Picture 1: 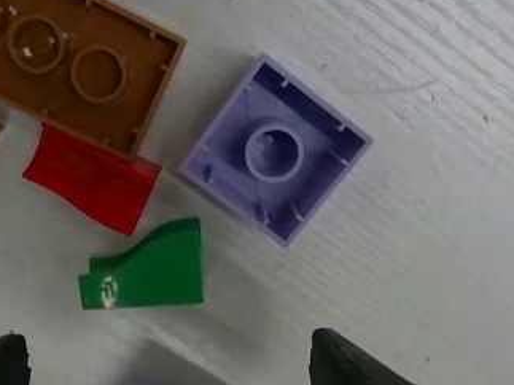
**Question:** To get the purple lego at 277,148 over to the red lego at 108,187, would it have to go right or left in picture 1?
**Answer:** left

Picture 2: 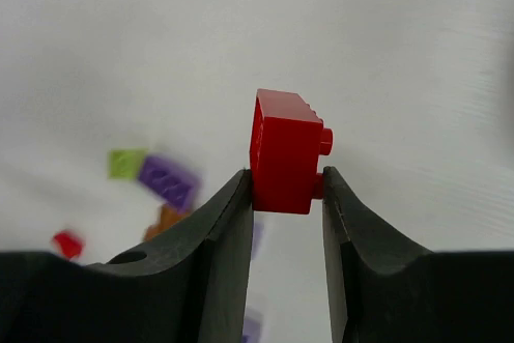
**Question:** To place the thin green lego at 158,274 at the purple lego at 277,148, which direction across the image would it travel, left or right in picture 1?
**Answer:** right

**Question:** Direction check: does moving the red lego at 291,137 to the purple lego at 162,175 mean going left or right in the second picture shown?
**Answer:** left

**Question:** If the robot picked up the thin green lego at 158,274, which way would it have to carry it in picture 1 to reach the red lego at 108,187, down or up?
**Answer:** up

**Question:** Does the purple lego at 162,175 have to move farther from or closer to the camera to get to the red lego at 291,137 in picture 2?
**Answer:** closer

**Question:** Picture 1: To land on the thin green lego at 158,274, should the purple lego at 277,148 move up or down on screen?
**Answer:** down

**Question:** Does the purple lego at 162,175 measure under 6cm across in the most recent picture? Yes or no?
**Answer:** yes

